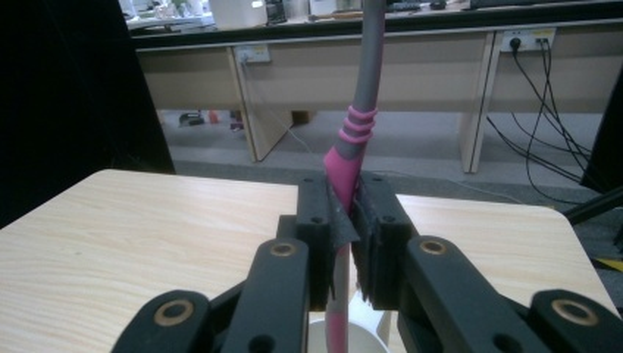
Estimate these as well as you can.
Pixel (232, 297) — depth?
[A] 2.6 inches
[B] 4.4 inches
A
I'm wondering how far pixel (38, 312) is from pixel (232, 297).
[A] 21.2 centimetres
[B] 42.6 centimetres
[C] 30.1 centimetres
B
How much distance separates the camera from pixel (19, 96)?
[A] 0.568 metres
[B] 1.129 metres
B
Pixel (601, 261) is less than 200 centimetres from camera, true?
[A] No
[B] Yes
B
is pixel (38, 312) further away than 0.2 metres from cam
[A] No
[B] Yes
B
